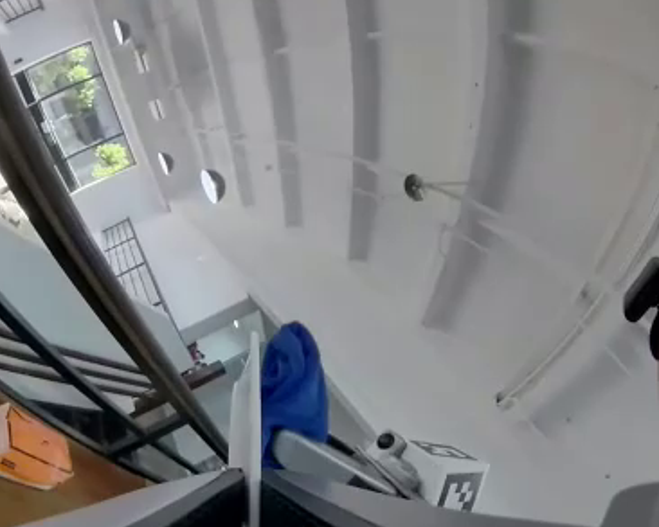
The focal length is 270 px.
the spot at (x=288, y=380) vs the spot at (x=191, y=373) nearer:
The spot at (x=288, y=380).
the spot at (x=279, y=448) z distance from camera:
155 mm.
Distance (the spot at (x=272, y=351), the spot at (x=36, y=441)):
429 mm.
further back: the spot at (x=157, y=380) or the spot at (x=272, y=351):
The spot at (x=157, y=380).
